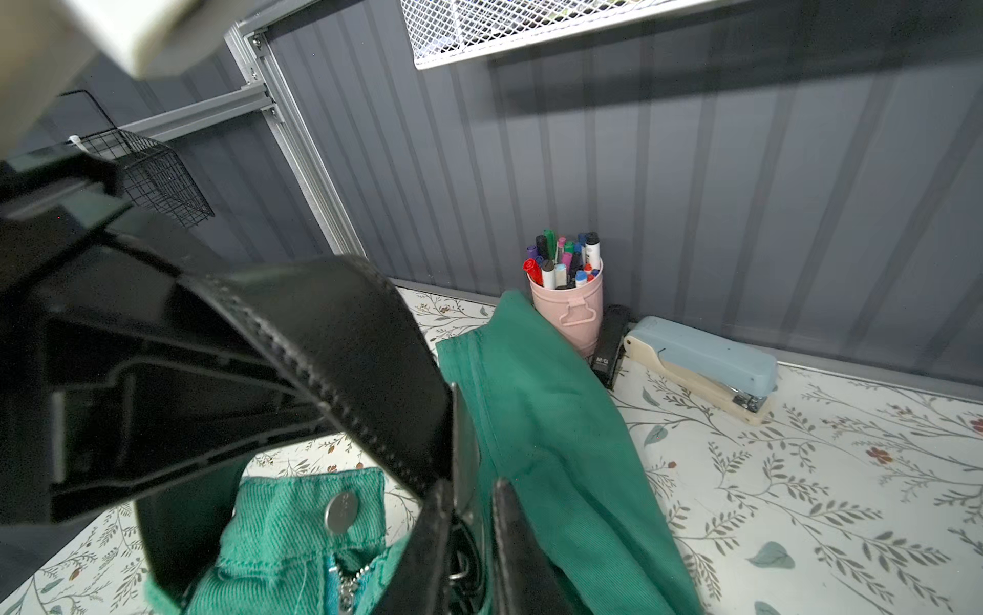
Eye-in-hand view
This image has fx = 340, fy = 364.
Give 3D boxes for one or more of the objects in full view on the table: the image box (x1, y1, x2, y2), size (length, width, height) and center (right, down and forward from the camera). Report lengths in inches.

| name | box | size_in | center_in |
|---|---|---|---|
| blue stapler | [624, 316, 777, 425] | [5.6, 1.7, 2.5] | [8.9, 2.3, 15.7] |

